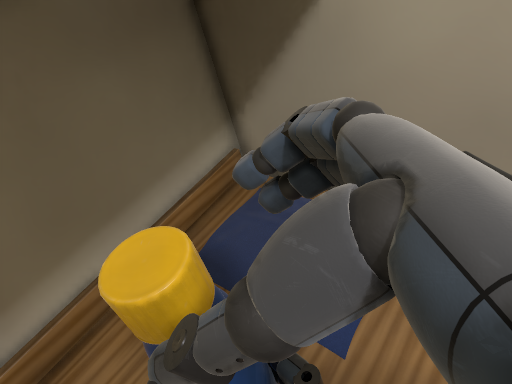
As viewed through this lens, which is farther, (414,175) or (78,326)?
(78,326)

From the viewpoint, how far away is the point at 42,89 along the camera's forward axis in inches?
15.01

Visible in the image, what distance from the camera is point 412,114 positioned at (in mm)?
433

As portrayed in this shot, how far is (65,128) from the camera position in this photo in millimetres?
409

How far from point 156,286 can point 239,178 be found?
0.208 feet

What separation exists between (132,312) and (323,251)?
118 millimetres

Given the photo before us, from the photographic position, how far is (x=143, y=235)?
18.8cm

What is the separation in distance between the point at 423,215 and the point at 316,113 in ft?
0.26

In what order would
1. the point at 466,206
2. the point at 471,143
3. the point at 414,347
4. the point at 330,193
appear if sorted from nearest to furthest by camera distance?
the point at 466,206, the point at 330,193, the point at 414,347, the point at 471,143

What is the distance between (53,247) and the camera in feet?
1.41

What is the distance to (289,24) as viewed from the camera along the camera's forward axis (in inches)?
17.71

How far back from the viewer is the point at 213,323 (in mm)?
96

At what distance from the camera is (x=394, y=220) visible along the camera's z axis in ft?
0.22

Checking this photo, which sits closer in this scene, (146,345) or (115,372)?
(146,345)

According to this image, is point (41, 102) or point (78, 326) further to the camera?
point (78, 326)

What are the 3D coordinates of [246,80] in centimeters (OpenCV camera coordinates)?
(-1.5, -17.6, 55.4)

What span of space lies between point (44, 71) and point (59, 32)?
0.05m

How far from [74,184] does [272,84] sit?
1.007ft

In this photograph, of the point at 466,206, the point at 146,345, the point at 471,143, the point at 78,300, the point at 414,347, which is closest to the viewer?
the point at 466,206

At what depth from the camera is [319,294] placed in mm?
74

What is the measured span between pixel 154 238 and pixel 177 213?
0.39 metres

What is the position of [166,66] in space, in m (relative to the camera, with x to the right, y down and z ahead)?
(-0.128, -0.179, 0.501)

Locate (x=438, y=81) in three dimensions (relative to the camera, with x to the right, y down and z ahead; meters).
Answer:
(0.203, -0.123, 0.391)
